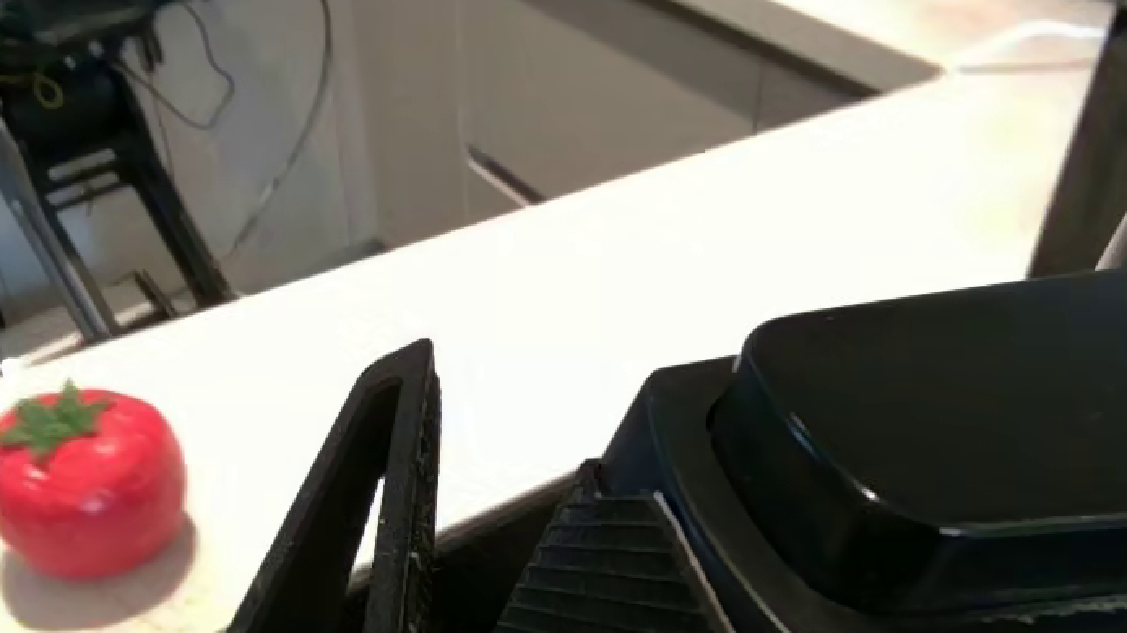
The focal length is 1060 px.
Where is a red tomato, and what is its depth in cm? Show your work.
Pixel: (82, 468)
Endpoints: (51, 395), (119, 570)
Apparent size = √((119 - 51)² + (570 - 395)²) = 188 px
Actual size ≈ 7.4 cm
Depth = focal length × actual size / apparent size = 1060 × 7.4 / 188 = 41.7 cm
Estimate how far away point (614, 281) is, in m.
0.601
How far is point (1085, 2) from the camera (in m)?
0.910
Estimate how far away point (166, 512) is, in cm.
42.3
